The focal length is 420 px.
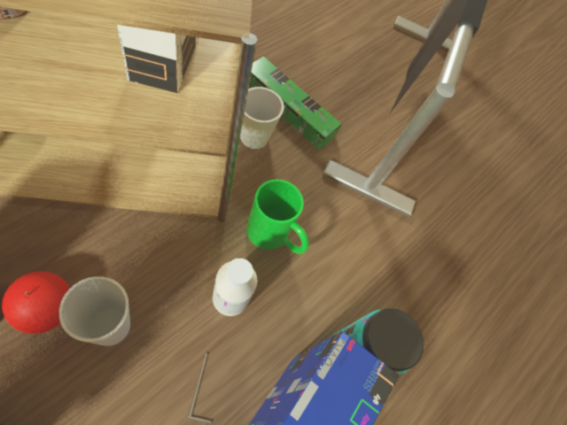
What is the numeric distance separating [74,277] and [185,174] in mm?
216

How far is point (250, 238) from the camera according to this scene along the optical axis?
623mm

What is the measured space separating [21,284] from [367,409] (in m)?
0.402

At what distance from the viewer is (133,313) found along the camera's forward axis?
546 millimetres

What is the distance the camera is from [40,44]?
0.495m

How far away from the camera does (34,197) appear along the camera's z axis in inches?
22.87

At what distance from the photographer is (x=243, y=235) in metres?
0.627

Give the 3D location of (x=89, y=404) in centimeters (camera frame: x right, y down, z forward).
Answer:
(-23.3, 23.0, 49.1)

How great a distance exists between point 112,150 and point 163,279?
224 millimetres

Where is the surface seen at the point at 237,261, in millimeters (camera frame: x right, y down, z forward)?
(-54, 57, 479)

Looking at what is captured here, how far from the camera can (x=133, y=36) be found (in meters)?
0.436

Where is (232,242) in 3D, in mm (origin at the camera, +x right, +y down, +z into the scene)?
(-77, 44, 619)

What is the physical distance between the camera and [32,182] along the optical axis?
590mm

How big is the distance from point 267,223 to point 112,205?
23.7 centimetres

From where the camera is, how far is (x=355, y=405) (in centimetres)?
35.5

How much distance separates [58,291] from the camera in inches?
19.12
